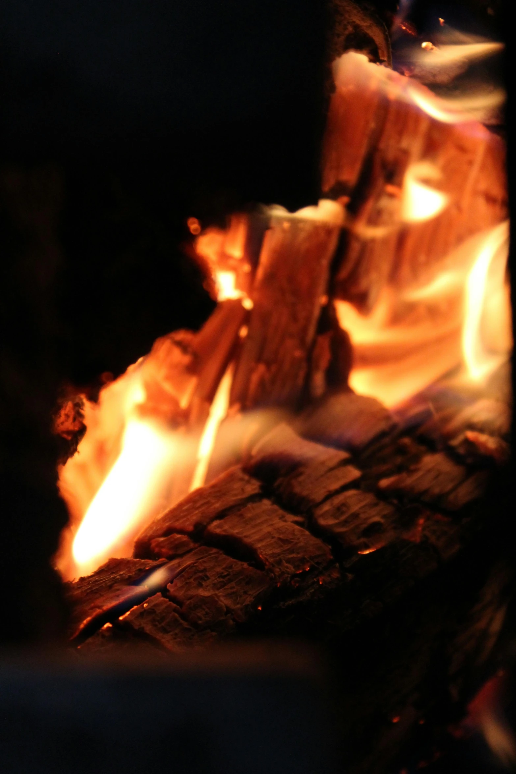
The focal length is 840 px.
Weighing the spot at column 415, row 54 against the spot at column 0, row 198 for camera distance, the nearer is the spot at column 0, row 198.
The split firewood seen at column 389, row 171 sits 21.1 inches from the camera.
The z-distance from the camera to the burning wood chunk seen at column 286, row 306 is 20.7 inches.
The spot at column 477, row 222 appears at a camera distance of 21.5 inches.
